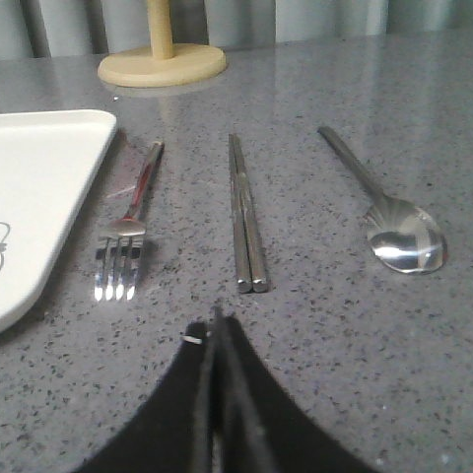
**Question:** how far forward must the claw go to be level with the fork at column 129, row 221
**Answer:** 13.8 cm

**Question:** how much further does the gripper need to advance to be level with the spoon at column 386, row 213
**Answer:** 15.5 cm

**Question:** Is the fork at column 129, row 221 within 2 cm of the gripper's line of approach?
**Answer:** no

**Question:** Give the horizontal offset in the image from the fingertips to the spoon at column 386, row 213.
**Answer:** 9.4 cm to the right

